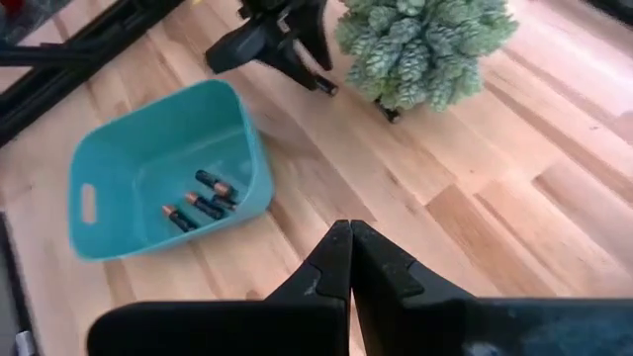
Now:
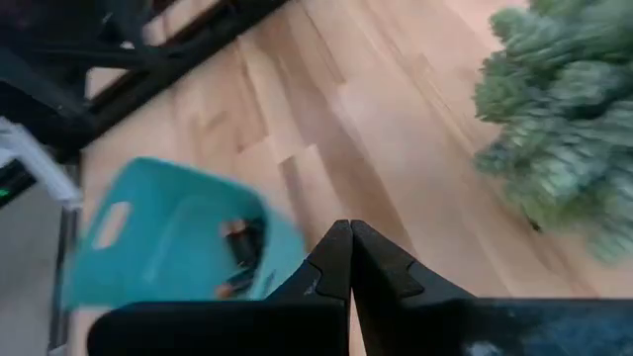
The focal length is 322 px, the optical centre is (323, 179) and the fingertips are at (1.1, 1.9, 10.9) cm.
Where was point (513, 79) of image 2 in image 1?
[353, 23]
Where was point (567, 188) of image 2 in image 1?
[381, 68]
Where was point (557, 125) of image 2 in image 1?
[374, 41]
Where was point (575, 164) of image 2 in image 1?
[383, 56]
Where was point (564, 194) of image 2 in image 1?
[381, 71]
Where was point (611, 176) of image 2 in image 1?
[400, 59]
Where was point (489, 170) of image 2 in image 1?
[352, 81]
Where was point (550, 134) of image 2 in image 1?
[371, 46]
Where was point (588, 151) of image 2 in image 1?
[389, 49]
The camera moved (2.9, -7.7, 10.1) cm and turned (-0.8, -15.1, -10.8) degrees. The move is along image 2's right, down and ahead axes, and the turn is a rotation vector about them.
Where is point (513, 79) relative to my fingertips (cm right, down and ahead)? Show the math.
Match in image 1: (353, 23)
Lens distortion: small
Without the rotation = (353, 23) rotated by (0.8, 15.1, 10.8) degrees = (476, 23)
Disparity in y = 23 - 79 = -56 px
Pixels from centre = 23 - 179 = -156 px
Depth = (focal length * move down - pixels from centre * move ahead) / disparity = (322 * (-7.7) - (-156) * 10.1) / (-56) = (-2479.4 - (-1575.6)) / (-56) = -903.8 / (-56) = 16.1 cm
Right of the camera = (x - centre x) * depth / focal length = (513 - 323) * 16.1 / 322 = 9.5 cm
Down from the camera = (y - centre y) * depth / focal length = (79 - 179) * 16.1 / 322 = -5.0 cm
Offset = (right, down, depth) - fingertips = (9.5, -5.0, 16.1) - (1.1, 1.9, 10.9) = (8.4, -6.9, 5.2) cm
Between the fingers? no
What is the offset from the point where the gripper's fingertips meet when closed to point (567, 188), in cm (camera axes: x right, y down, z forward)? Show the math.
Match in image 1: (381, 68)
Lens distortion: small
Without the rotation = (381, 68) rotated by (0.8, 15.1, 10.8) degrees = (499, 74)
Disparity in y = 74 - 188 = -114 px
Pixels from centre = 74 - 179 = -105 px
Depth = (focal length * move down - pixels from centre * move ahead) / disparity = (322 * (-7.7) - (-105) * 10.1) / (-114) = (-2479.4 - (-1060.5)) / (-114) = -1418.9 / (-114) = 12.4 cm
Right of the camera = (x - centre x) * depth / focal length = (567 - 323) * 12.4 / 322 = 9.4 cm
Down from the camera = (y - centre y) * depth / focal length = (188 - 179) * 12.4 / 322 = 0.3 cm
Offset = (right, down, depth) - fingertips = (9.4, 0.3, 12.4) - (1.1, 1.9, 10.9) = (8.3, -1.6, 1.5) cm
Between the fingers? no
